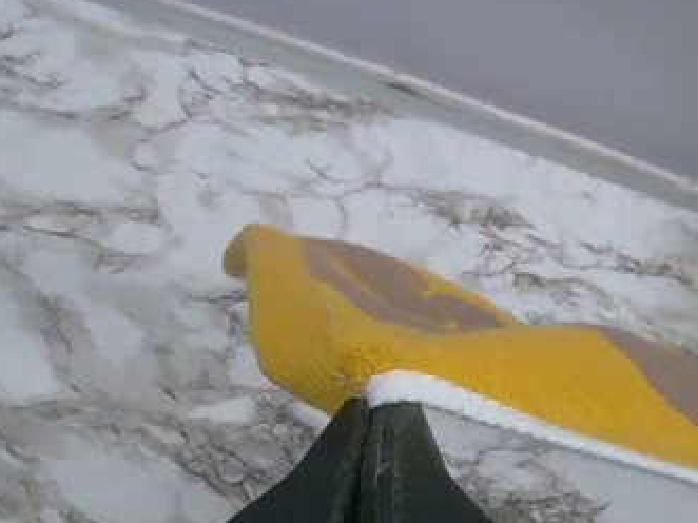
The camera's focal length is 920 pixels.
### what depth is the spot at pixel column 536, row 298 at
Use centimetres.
68.4 cm

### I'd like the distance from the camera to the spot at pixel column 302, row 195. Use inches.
26.6 in

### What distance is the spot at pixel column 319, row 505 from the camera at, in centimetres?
9.6 cm

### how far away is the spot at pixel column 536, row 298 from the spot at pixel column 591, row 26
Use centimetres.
20.7 cm

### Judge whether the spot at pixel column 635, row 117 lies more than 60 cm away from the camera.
yes

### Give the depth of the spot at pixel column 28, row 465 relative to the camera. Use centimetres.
53.3 cm

